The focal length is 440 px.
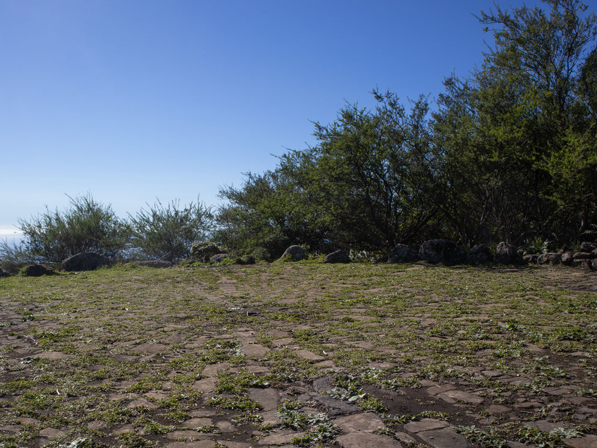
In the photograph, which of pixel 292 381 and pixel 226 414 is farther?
pixel 292 381

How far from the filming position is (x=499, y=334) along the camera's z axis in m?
4.63

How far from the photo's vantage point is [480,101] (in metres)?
12.3

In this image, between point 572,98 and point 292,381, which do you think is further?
point 572,98

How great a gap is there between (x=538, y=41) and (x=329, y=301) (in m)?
9.80

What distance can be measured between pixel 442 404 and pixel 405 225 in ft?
35.4

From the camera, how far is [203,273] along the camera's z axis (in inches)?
448

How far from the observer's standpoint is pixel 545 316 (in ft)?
17.5

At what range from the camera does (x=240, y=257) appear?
559 inches

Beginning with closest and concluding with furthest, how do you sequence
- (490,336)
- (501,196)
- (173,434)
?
(173,434) → (490,336) → (501,196)

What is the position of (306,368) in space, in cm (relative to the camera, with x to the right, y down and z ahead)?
(6, 120, 368)

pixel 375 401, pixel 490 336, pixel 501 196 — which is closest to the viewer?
pixel 375 401

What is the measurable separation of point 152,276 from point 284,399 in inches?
334

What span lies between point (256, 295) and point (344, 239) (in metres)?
6.86

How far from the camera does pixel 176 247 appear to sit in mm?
19752

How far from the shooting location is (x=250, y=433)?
2.62 metres

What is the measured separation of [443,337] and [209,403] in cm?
259

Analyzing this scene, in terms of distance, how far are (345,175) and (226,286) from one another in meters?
5.11

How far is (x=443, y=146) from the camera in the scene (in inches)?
484

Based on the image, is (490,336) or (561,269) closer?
(490,336)

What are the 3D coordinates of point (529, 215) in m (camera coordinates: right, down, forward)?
(5.94, -0.22, 12.24)

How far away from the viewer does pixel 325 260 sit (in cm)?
1288

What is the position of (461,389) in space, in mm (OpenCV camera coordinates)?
(1145, 1174, 3276)
